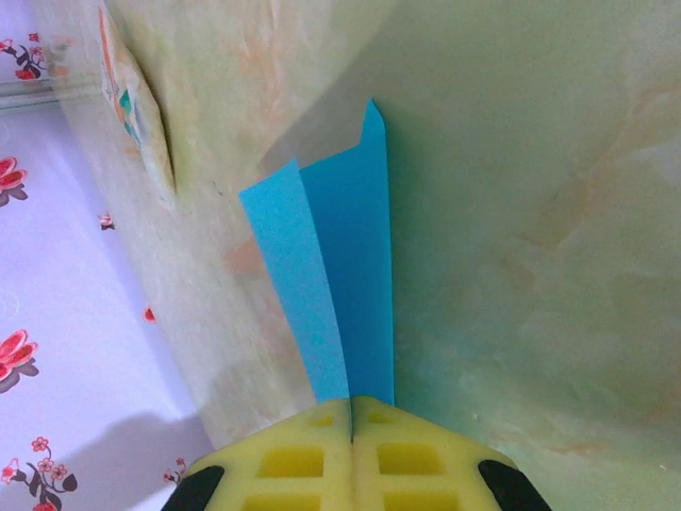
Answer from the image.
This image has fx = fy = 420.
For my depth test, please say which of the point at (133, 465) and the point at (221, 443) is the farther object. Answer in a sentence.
Ranking the point at (133, 465) and the point at (221, 443) by depth, the farther comes out as the point at (133, 465).
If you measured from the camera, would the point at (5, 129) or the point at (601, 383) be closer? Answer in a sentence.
Of the point at (5, 129) and the point at (601, 383), the lower depth value goes to the point at (601, 383).
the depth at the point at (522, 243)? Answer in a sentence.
The depth at the point at (522, 243) is 8.1 cm.
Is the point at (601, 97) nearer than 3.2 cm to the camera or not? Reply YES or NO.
NO
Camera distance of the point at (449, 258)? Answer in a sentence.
The depth of the point at (449, 258) is 9.8 cm.
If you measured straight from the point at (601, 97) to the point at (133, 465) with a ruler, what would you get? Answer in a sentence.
distance from the point at (601, 97) to the point at (133, 465) is roughly 79.1 cm
